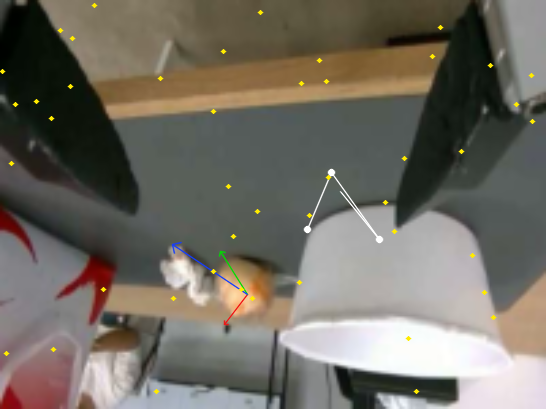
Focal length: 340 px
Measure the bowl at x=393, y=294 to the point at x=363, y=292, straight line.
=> 0.025 m
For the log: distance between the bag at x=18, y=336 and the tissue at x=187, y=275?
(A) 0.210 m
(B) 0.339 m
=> (A)
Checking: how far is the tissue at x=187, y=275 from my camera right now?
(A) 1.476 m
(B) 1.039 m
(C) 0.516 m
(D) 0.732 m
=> (C)
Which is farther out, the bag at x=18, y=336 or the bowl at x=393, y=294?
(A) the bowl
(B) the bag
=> (B)
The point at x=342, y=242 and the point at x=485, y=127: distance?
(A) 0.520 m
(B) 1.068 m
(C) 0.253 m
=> (C)
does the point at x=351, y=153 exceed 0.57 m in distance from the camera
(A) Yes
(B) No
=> (B)
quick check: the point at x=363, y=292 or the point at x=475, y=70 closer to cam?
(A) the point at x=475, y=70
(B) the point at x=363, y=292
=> (A)
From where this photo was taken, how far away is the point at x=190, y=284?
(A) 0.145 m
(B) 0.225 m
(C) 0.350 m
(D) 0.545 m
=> (D)
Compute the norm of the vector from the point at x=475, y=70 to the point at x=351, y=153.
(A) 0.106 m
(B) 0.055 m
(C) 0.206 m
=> (C)
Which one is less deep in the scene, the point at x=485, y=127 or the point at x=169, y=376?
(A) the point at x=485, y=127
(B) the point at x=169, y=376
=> (A)
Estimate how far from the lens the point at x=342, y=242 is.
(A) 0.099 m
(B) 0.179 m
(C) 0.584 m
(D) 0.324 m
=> (D)
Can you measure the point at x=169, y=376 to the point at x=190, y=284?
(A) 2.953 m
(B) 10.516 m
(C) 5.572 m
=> (A)
